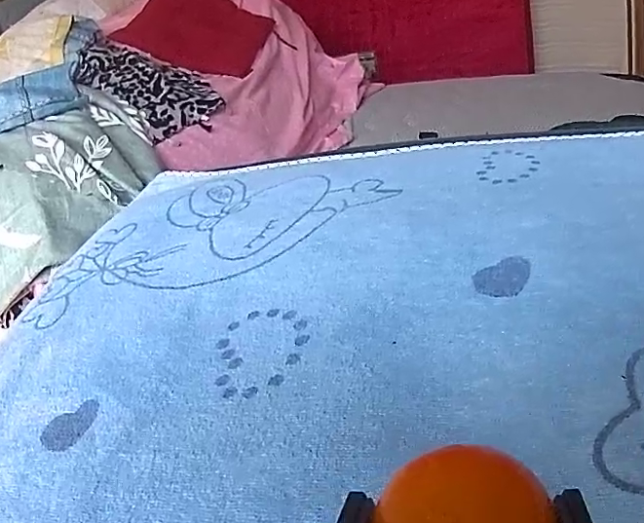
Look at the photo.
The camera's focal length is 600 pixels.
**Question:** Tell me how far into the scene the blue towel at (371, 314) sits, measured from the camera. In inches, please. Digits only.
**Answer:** 11.8

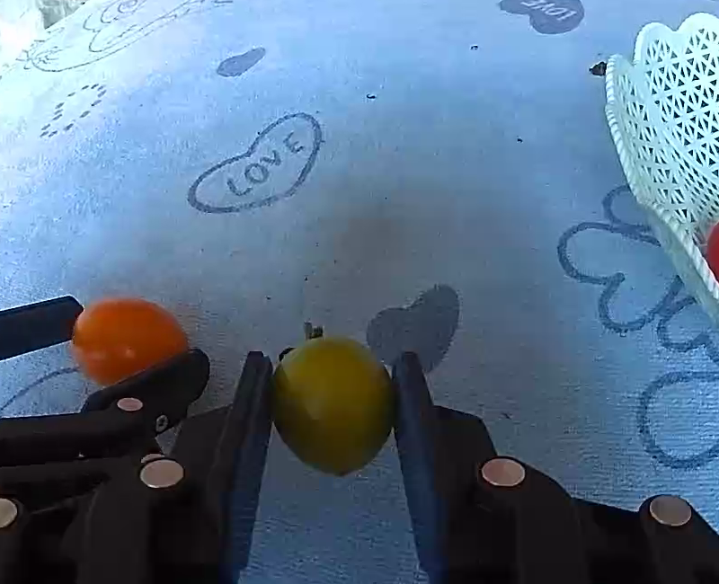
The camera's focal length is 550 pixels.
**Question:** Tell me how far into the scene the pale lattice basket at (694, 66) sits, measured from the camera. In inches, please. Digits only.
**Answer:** 7.7

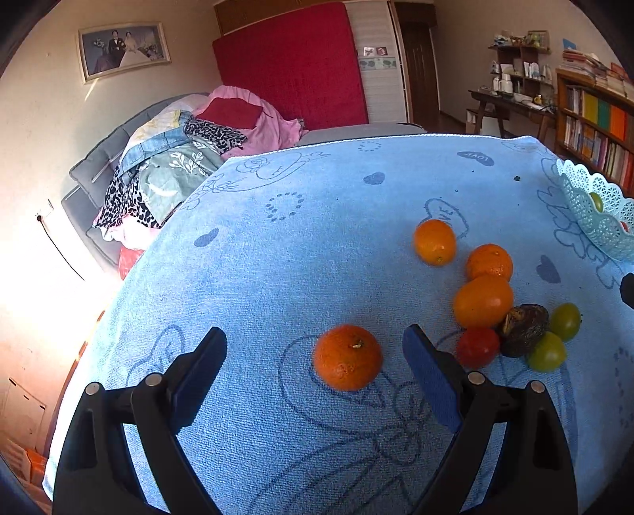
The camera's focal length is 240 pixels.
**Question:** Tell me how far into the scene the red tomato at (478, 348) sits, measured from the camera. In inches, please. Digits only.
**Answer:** 4.4

